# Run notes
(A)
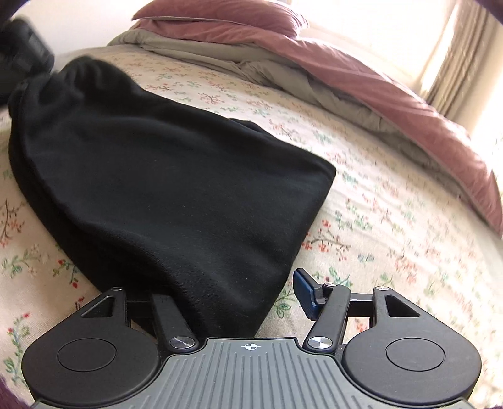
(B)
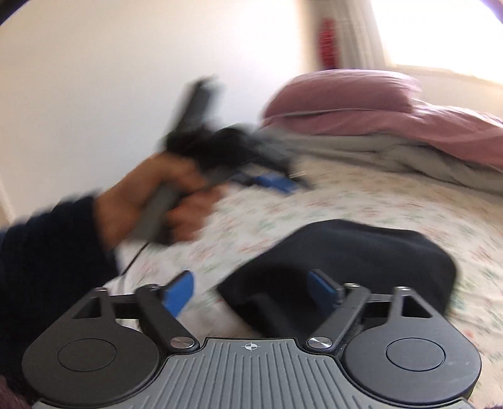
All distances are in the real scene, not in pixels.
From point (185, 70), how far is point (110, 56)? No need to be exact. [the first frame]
29 cm
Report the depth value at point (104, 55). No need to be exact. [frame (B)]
74 cm
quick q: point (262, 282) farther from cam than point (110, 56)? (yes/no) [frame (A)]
no
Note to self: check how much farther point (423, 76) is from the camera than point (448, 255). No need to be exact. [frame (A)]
114 cm
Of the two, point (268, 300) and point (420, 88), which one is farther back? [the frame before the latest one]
point (420, 88)
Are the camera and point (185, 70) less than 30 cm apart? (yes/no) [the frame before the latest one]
no
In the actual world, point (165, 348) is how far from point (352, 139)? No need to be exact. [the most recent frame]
75 cm
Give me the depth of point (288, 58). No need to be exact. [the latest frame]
159 cm
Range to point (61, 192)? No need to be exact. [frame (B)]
80 cm
